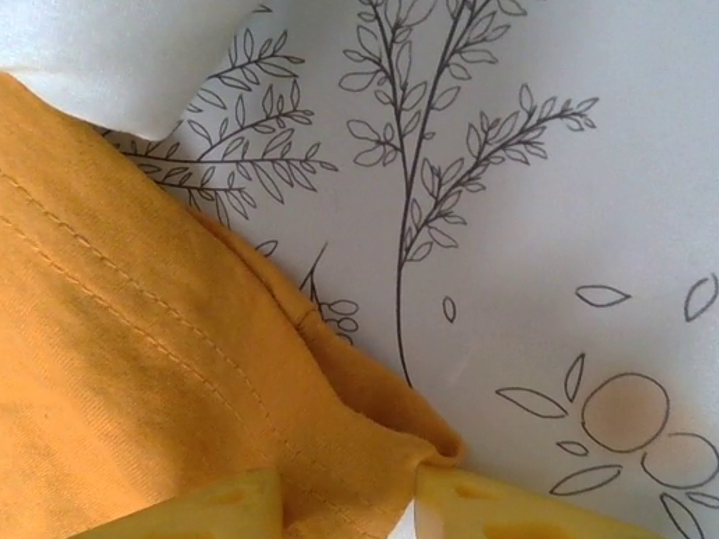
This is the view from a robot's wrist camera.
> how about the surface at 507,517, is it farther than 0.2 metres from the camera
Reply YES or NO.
NO.
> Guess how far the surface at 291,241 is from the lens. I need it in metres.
0.094 metres.
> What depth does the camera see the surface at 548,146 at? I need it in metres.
0.078 metres.
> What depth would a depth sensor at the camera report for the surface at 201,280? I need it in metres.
0.095 metres.
